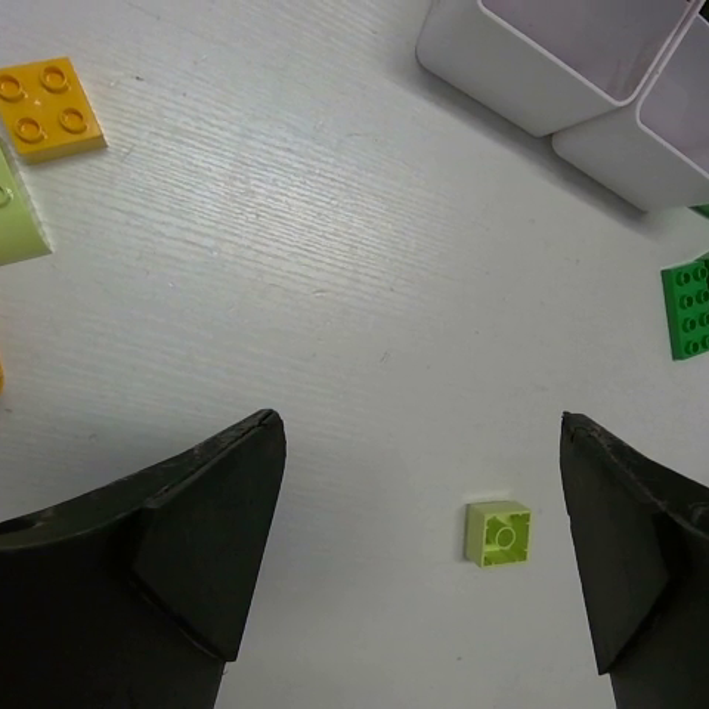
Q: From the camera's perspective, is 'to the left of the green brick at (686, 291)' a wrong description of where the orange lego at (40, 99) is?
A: no
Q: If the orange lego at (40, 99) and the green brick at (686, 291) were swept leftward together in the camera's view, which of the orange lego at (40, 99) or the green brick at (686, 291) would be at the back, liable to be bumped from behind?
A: the green brick
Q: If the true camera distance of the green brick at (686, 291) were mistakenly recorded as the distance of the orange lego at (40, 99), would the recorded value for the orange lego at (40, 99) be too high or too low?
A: too high
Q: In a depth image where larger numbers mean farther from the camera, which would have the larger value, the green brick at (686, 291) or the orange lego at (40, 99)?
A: the green brick
